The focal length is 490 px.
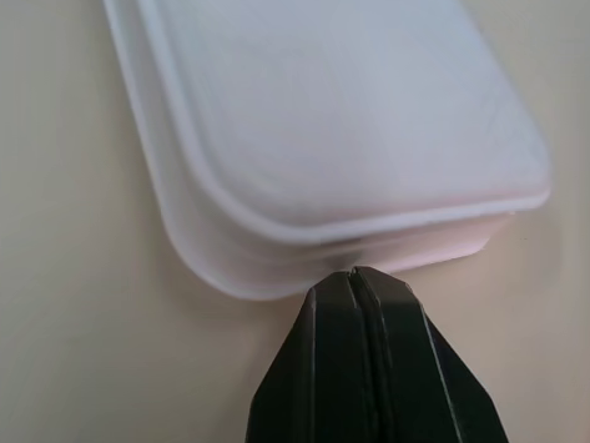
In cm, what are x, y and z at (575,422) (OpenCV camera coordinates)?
(6.0, 4.3, 10.0)

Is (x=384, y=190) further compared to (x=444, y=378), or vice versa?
(x=384, y=190)

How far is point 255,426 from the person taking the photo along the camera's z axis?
60 millimetres

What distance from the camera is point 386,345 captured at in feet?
0.208

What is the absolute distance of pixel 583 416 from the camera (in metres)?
0.101

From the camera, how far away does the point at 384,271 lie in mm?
100

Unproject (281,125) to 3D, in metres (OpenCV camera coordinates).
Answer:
(-0.002, -0.017, 0.089)

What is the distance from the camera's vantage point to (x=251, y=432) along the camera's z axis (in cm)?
6.0

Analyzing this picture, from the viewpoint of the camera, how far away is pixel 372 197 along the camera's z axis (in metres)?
0.085

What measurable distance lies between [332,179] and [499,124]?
4.5 cm

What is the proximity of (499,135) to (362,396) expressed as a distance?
70 millimetres

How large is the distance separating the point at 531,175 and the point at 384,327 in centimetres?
5.7

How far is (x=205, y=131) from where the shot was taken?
0.085m

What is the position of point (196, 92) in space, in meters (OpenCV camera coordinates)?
(-0.017, -0.022, 0.088)

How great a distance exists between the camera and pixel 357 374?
2.39 inches

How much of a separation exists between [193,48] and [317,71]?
0.078 ft

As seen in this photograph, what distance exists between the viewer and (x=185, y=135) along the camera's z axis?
85 millimetres

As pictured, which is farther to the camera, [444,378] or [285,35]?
[285,35]

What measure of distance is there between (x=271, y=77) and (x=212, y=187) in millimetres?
27
